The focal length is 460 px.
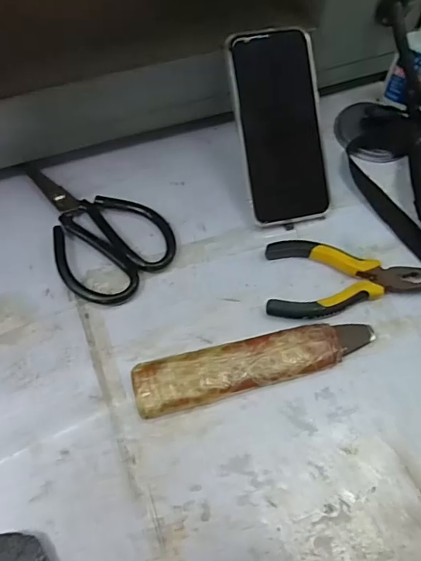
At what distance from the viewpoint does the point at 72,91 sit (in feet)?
1.29

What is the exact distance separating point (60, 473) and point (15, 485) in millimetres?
31

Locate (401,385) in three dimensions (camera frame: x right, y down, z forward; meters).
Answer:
(0.150, 0.082, 0.354)

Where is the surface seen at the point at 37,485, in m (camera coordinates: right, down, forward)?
(-0.119, 0.141, 0.318)

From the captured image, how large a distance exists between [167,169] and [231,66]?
11.3 centimetres

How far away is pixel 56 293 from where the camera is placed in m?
0.39

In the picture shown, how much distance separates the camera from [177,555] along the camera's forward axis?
30.1 cm

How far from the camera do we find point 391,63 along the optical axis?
46.4 cm

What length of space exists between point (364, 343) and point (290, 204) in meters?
0.14

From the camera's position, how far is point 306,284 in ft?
1.28

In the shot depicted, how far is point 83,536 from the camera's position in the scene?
0.30 metres

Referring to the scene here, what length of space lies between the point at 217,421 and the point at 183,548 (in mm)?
84

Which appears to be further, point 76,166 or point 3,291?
point 76,166

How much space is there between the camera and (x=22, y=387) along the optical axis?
13.86 inches

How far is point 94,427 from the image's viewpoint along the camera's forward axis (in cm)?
33.7

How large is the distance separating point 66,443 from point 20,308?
0.12 metres

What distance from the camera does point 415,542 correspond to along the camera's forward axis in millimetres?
303

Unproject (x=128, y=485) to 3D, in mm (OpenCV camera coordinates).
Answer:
(-57, 142, 319)

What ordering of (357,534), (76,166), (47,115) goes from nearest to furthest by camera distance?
1. (357,534)
2. (47,115)
3. (76,166)

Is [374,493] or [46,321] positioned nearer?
[374,493]

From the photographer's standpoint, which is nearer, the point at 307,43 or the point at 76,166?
the point at 307,43

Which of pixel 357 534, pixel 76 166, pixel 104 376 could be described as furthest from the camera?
pixel 76 166
